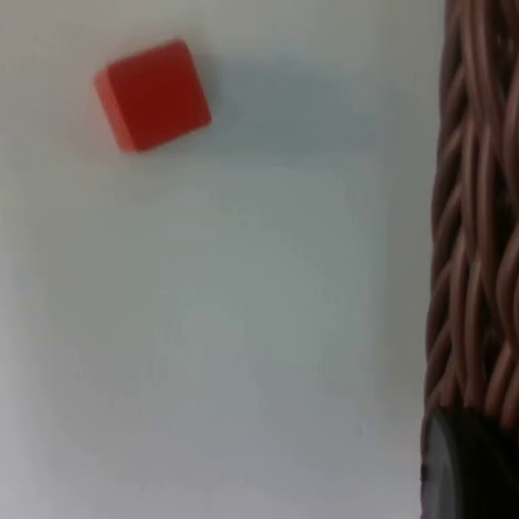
Quick one: is the red block at (149,91) under 70 millimeters wide? Answer yes or no.
Answer:
Yes
